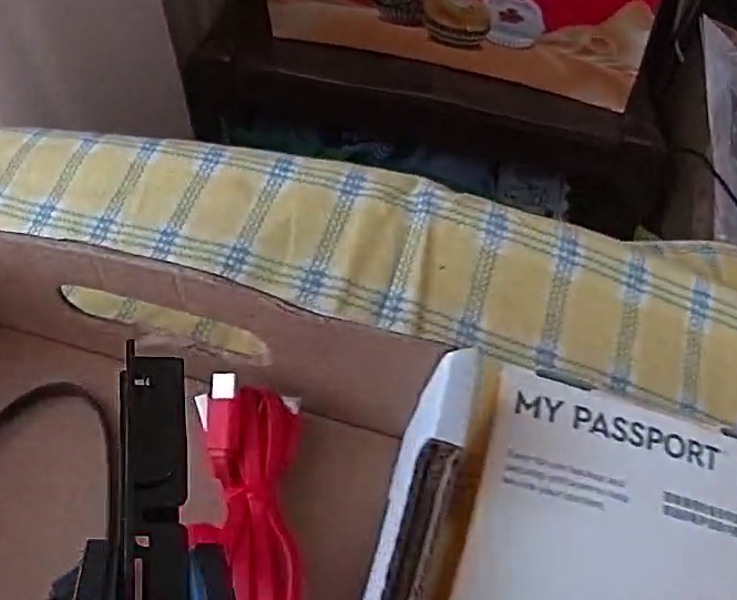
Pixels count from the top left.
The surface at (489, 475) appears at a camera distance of 0.170m.
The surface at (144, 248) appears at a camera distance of 0.248m.
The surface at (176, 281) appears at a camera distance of 0.173m.
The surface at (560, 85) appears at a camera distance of 0.565m.
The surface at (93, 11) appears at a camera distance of 0.413m.
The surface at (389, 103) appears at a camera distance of 0.574m.
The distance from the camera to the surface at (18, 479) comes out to 0.194m.
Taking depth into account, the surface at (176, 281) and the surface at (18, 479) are 0.092m apart.
